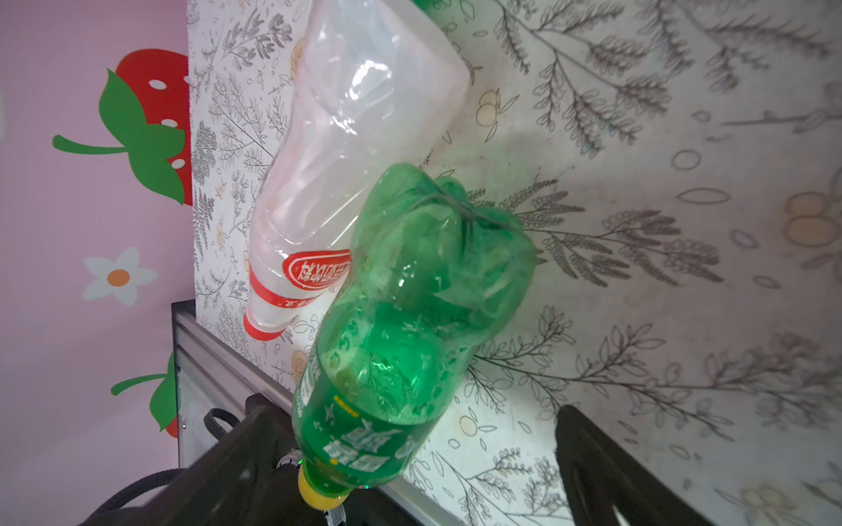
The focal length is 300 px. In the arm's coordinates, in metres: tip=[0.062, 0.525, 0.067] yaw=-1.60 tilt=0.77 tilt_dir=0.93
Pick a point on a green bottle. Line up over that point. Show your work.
Green bottle: at (442, 256)
Going straight down, the gripper lands at: (419, 419)
Error right in the image ~ 0.014 m
Error up in the image ~ 0.051 m
Image right, in the arm's axes = (cos(yaw), sin(yaw)) = (cos(-1.60), sin(-1.60)) = (-0.029, -1.000)
Image up, in the arm's axes = (-sin(yaw), cos(yaw)) = (1.000, -0.029)
Move = error right * image right + error up * image up = 0.014 * (-0.029, -1.000) + 0.051 * (1.000, -0.029) = (0.051, -0.015) m
New position = tip + move = (0.062, 0.525) + (0.051, -0.015) = (0.113, 0.510) m
Length of the move = sqrt(0.051**2 + (-0.015)**2) = 0.053 m
Lined up before the move (within 0.02 m)? 0.053 >= 0.02, so no
